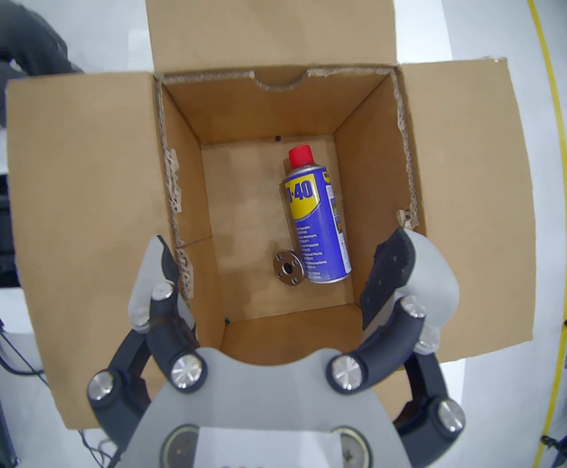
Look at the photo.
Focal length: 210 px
spatial distance the small round metal flange at (289, 267) to the point at (309, 163): 6 in
farther object (the point at (318, 66) | the small round metal flange at (289, 267)): the small round metal flange at (289, 267)
camera range to the open cardboard box at (80, 177): 6 in
the open cardboard box at (80, 177) / the point at (352, 292) distance: 15 in
less depth (the point at (352, 292) vs the point at (170, 15)): the point at (170, 15)
the point at (85, 364) range from camera: 6 in
point-to-point distance the point at (102, 293)–the point at (170, 15): 9 in
camera range to the point at (102, 293): 6 in
